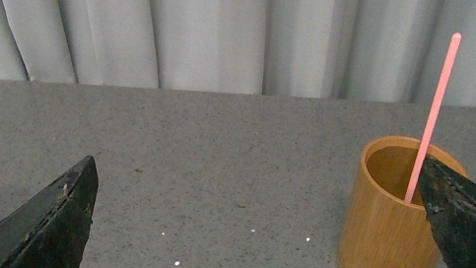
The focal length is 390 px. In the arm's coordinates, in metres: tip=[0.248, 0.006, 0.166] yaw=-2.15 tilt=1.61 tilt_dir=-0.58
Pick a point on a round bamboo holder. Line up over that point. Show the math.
Round bamboo holder: pixel (397, 225)
Going straight down, the gripper lands: below the image
Error right in the image ≈ 0.120 m
Error up in the image ≈ 0.127 m
Image right, in the arm's axes = (cos(yaw), sin(yaw)) = (cos(-2.15), sin(-2.15)) = (-0.547, -0.837)
Image up, in the arm's axes = (-sin(yaw), cos(yaw)) = (0.837, -0.547)
Move = error right × image right + error up × image up = 0.120 × (-0.547, -0.837) + 0.127 × (0.837, -0.547) = (0.041, -0.170) m
Target = tip + move = (0.248, 0.006) + (0.041, -0.170) = (0.289, -0.164) m
Distance to move = √(0.041² + (-0.170)²) = 0.175 m
Lined up already (within 0.02 m)? 0.175 ≥ 0.02, so no
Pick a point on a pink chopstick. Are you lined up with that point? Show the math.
Pink chopstick: pixel (434, 118)
Going straight down, the gripper lands: below the image
Error right in the image ≈ 0.166 m
Error up in the image ≈ 0.191 m
Image right, in the arm's axes = (cos(yaw), sin(yaw)) = (cos(-2.15), sin(-2.15)) = (-0.547, -0.837)
Image up, in the arm's axes = (-sin(yaw), cos(yaw)) = (0.837, -0.547)
Move = error right × image right + error up × image up = 0.166 × (-0.547, -0.837) + 0.191 × (0.837, -0.547) = (0.069, -0.243) m
Target = tip + move = (0.248, 0.006) + (0.069, -0.243) = (0.317, -0.237) m
Distance to move = √(0.069² + (-0.243)²) = 0.253 m
Lined up (within 0.02 m)? 0.253 ≥ 0.02, so no
